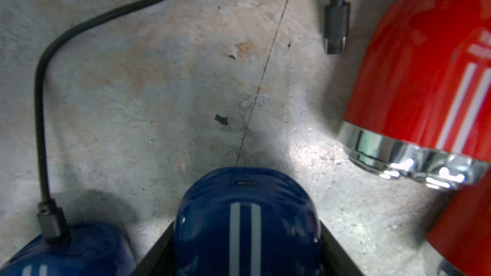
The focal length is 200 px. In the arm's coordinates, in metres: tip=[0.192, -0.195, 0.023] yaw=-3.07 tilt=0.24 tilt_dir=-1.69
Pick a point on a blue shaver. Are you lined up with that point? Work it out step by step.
Blue shaver: pixel (245, 241)
Going straight down, the gripper lands at: (245, 202)
Error right in the image ≈ -0.002 m
Error up in the image ≈ 0.018 m (as if seen from straight overhead; perspective puts the point's pixel below the landing spot)
Image right, in the arm's axes = (cos(yaw), sin(yaw)) = (cos(-3.07), sin(-3.07)) = (-0.997, -0.072)
Image up, in the arm's axes = (-sin(yaw), cos(yaw)) = (0.072, -0.997)
Move = error right * image right + error up * image up = -0.002 * (-0.997, -0.072) + 0.018 * (0.072, -0.997) = (0.003, -0.018) m
New position = tip + move = (0.192, -0.195) + (0.003, -0.018) = (0.195, -0.213) m
Distance to move = sqrt(0.003^2 + (-0.018)^2) = 0.018 m
Lined up (within 0.02 m)? 0.018 < 0.02, so yes
